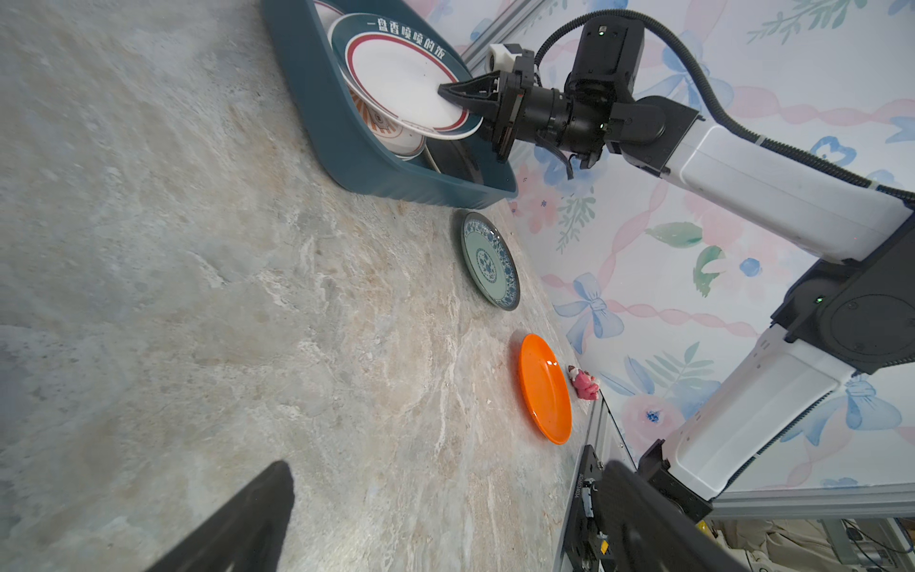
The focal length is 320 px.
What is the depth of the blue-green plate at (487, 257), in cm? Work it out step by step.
Physical size ≈ 15.0 cm
Opposite edges: (466, 215), (513, 309)
Size in pixels = √((513 − 466)² + (309 − 215)²) = 105 px
Distance = focal length × physical size ÷ size in pixels = 320 × 15.0 ÷ 105 = 45.7 cm
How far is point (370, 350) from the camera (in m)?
0.264
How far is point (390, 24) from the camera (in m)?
0.370
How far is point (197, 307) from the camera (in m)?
0.180
